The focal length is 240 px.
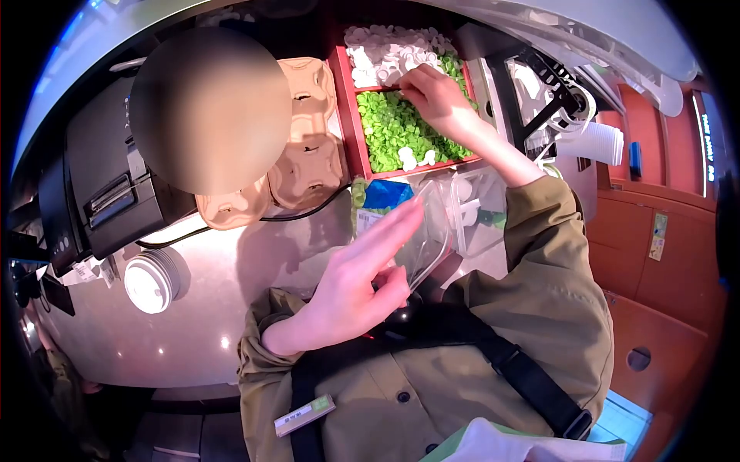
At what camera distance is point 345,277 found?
15.9 centimetres

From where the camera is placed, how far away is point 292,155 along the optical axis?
0.830ft

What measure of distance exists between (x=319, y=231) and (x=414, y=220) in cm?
20.4

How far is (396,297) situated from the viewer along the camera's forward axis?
0.575ft

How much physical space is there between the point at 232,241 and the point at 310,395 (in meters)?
0.229

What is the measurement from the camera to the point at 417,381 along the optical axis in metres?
0.196

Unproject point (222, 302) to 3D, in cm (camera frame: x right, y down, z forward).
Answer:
(-23.2, 10.8, 30.2)

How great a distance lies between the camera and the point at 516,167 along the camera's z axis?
24.1 cm

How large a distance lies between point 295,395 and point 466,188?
398mm

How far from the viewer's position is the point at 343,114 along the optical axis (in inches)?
12.25

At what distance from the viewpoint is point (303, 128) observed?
0.285 metres

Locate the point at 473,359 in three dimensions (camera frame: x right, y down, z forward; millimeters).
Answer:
(97, 124, 194)

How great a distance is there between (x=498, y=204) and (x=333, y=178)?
28.6cm

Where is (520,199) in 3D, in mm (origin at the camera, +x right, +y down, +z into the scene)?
(194, -43, 268)

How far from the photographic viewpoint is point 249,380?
250mm

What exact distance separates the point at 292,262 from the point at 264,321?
0.325ft

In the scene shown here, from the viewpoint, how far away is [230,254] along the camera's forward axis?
298 mm
